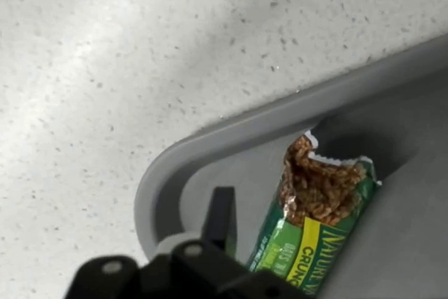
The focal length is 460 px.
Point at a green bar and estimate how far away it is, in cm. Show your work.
Pixel: (319, 206)
Edge pixels: (274, 197), (350, 234)
Apparent size = √((350 − 274)² + (234 − 197)²) = 85 px
True size ≈ 4.1 cm
Distance from the camera = focal length × true size ÷ apparent size = 460 × 4.1 ÷ 85 = 22.2 cm
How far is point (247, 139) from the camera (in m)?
0.219
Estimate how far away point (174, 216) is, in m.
0.255
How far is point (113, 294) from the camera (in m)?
0.097
